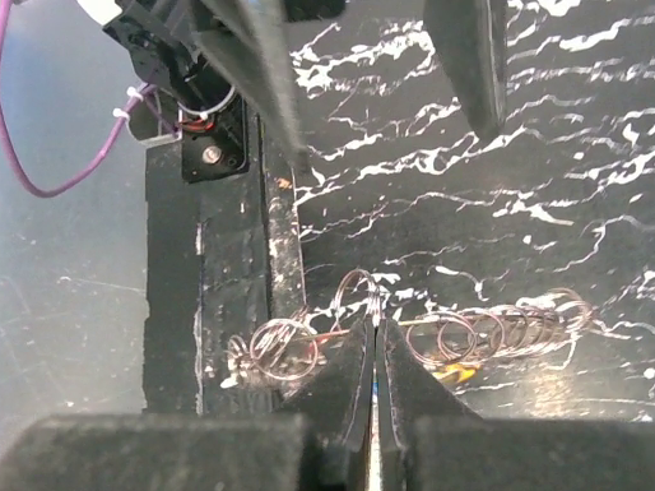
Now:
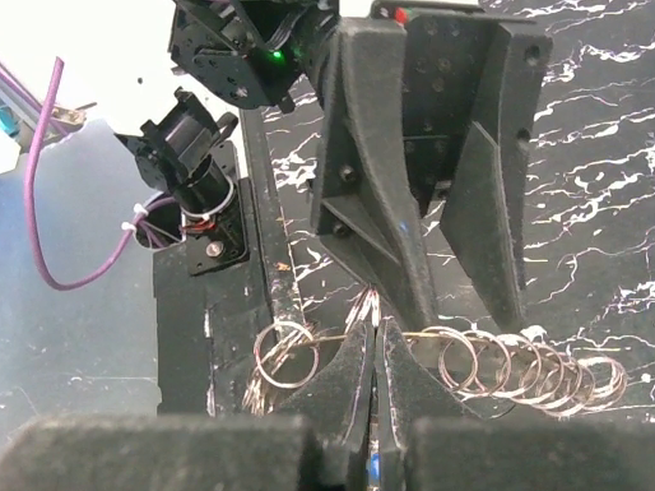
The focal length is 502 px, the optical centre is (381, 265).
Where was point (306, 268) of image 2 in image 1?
[308, 191]
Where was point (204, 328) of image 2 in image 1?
[195, 244]
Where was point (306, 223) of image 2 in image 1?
[313, 138]
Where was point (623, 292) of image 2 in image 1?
[648, 274]
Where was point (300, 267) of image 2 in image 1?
[301, 189]
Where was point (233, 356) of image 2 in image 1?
[224, 279]
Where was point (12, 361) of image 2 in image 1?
[2, 249]
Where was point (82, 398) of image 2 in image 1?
[71, 300]
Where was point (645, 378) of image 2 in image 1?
[648, 373]
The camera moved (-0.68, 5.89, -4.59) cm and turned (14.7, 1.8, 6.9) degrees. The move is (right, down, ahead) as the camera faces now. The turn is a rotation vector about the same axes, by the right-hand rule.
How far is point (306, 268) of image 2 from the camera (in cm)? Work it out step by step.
Same point in image 1: (308, 191)
Lens distortion: small
With the camera's turn undone = (308, 191) rotated by (-14.7, -1.8, -6.9) degrees = (291, 331)
Shift in y = 331 - 268 = 63 px
Pixels from centre = 331 - 265 = 66 px
Depth = (focal length * move down - pixels from centre * move ahead) / shift = (502 * 5.89 - 66 * (-4.59)) / 63 = (2956.78 - (-302.94)) / 63 = 3259.72 / 63 = 51.7 cm
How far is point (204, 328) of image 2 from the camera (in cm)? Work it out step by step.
Same point in image 1: (195, 244)
Lens distortion: small
With the camera's turn undone = (195, 244) rotated by (-14.7, -1.8, -6.9) degrees = (178, 400)
Shift in y = 400 - 328 = 72 px
Pixels from centre = 400 - 265 = 135 px
Depth = (focal length * move down - pixels from centre * move ahead) / shift = (502 * 5.89 - 135 * (-4.59)) / 72 = (2956.78 - (-619.65)) / 72 = 3576.43 / 72 = 49.7 cm
